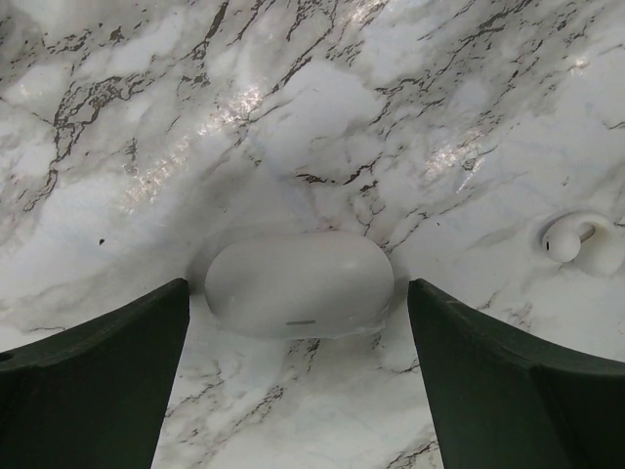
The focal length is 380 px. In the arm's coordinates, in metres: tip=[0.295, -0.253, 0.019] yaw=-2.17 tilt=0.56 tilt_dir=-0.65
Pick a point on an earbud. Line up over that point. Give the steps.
Earbud: pixel (598, 256)
Where the gripper would land: (298, 287)
Error right in the image ≈ 0.112 m
Error up in the image ≈ 0.013 m
Image right, in the arm's axes = (cos(yaw), sin(yaw)) = (cos(-2.17), sin(-2.17)) = (-0.564, -0.826)
Image up, in the arm's axes = (-sin(yaw), cos(yaw)) = (0.826, -0.564)
Move = error right * image right + error up * image up = 0.112 * (-0.564, -0.826) + 0.013 * (0.826, -0.564) = (-0.052, -0.100) m
Target = tip + move = (0.295, -0.253) + (-0.052, -0.100) = (0.243, -0.353) m
Distance to move = sqrt((-0.052)^2 + (-0.100)^2) = 0.113 m
Lined up before moving (within 0.02 m)? 0.113 >= 0.02, so no
